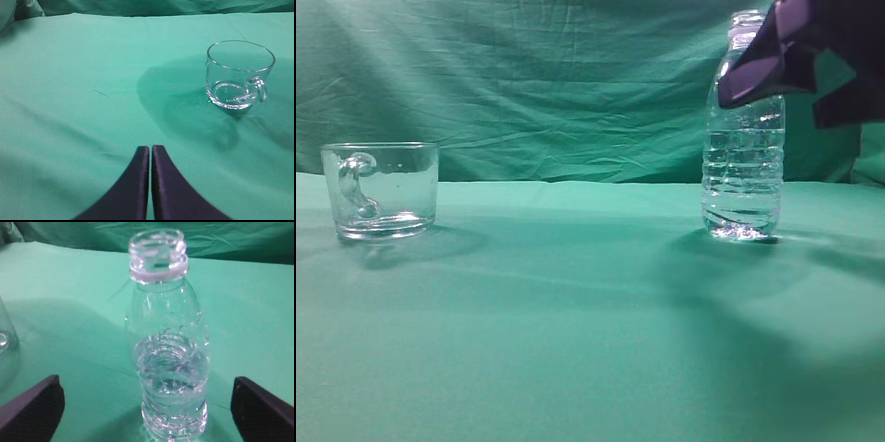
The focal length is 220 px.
Verify: the spot at pixel 33,338 has smaller depth from the camera than the bottle near 168,359.
=> No.
If you measured from the camera, would the spot at pixel 193,280 or the spot at pixel 120,343 be closer?
=> spot at pixel 120,343
Identify the one closer to the camera: the spot at pixel 56,287 or the spot at pixel 180,390.
=> spot at pixel 180,390
Quick one: depth of the spot at pixel 16,252? (in mm) Number only.
=> 679
Depth to the spot at pixel 229,289, please. (in mm) Number only.
=> 384
